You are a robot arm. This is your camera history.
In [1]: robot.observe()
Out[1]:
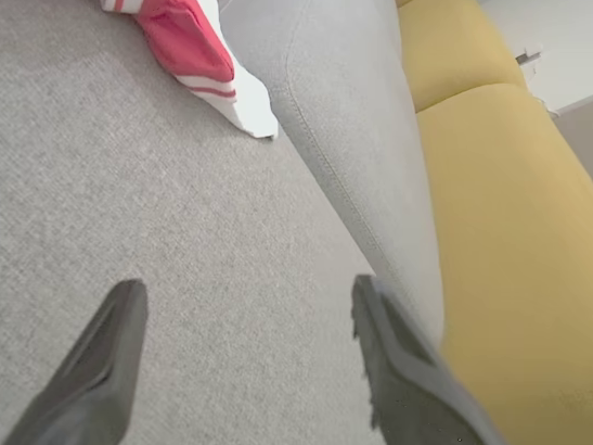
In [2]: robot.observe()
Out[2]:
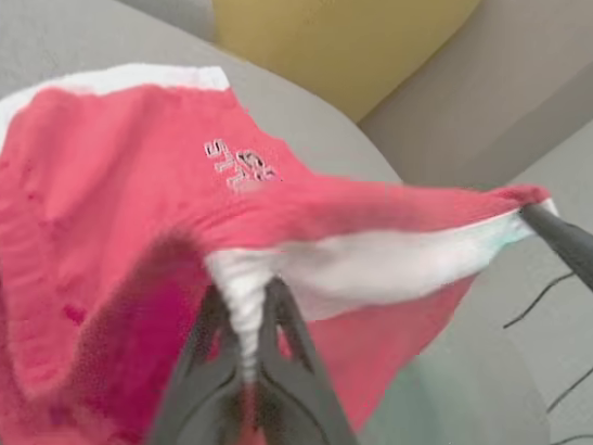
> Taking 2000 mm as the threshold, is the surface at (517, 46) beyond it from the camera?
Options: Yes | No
No
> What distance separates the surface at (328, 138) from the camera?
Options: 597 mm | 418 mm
597 mm
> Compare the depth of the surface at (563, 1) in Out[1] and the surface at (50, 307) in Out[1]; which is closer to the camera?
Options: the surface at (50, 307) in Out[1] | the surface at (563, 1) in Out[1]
the surface at (50, 307) in Out[1]
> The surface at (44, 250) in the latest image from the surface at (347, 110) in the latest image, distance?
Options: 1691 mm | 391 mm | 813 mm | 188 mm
813 mm
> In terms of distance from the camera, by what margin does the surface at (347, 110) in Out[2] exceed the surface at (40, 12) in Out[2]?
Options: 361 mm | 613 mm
613 mm
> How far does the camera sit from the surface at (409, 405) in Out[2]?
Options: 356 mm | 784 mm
356 mm
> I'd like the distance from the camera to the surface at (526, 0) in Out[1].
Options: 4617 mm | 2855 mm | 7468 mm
2855 mm
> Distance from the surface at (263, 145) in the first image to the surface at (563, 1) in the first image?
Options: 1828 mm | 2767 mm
2767 mm
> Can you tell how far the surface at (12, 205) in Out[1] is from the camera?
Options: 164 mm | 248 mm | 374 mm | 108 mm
164 mm
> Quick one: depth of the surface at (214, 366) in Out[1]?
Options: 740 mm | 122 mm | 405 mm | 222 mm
222 mm
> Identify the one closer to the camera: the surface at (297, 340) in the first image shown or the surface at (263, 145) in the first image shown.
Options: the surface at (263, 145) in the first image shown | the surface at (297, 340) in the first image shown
the surface at (297, 340) in the first image shown
